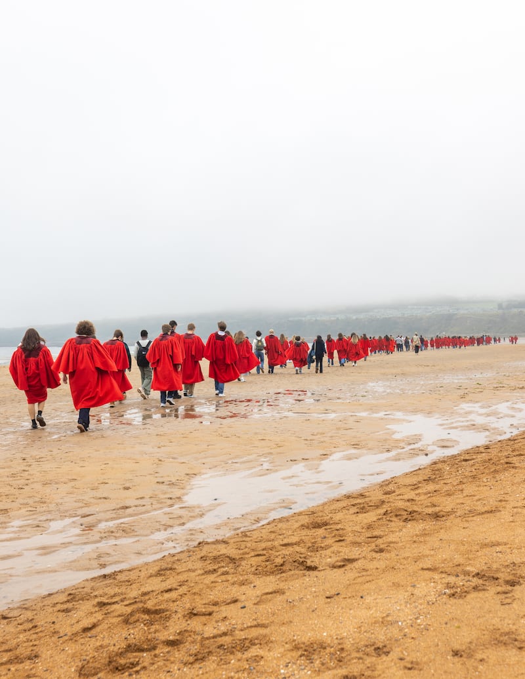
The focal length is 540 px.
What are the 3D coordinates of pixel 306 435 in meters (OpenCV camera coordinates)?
(0.76, 1.63, 9.21)

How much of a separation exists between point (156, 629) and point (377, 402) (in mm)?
11244

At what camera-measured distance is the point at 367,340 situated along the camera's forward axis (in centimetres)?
3959

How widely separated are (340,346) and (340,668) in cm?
2958

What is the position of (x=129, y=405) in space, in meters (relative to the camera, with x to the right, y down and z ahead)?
(-3.63, 1.81, 14.74)

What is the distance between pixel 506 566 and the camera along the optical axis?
2.97 metres

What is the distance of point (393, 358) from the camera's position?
43844 millimetres

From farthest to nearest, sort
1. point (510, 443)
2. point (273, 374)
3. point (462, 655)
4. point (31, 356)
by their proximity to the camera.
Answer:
point (273, 374) → point (31, 356) → point (510, 443) → point (462, 655)

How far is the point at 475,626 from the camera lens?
7.88 feet

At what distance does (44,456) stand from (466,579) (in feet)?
22.7

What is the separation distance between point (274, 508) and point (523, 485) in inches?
91.0

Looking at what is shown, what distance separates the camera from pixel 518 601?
257 centimetres

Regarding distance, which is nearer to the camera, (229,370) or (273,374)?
(229,370)

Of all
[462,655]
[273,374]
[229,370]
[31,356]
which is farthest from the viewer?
[273,374]

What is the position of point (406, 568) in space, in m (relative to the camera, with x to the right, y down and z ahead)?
(0.85, 1.35, 3.20)

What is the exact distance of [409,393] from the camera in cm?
1543

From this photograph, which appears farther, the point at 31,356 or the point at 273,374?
the point at 273,374

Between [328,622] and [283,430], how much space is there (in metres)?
7.15

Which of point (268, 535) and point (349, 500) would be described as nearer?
point (268, 535)

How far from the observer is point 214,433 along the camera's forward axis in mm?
9641

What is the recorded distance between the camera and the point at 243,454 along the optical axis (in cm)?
789

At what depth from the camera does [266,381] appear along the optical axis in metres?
21.6

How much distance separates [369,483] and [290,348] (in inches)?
834
